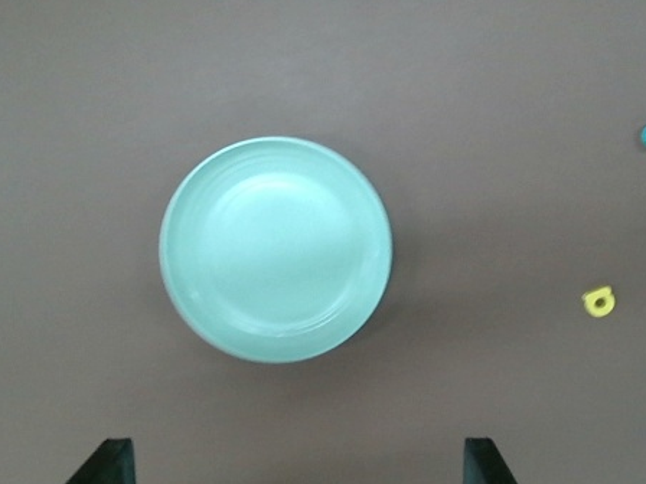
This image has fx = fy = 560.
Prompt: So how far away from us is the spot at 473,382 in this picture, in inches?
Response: 20.6

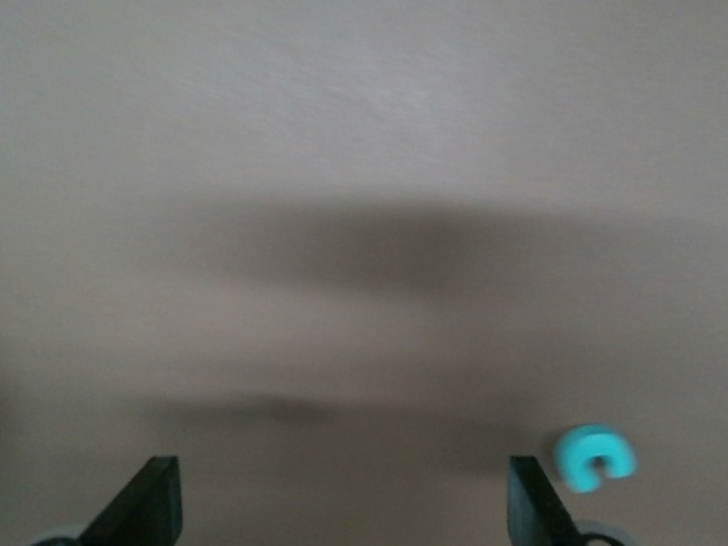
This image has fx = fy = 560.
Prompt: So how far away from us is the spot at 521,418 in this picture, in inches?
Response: 8.4

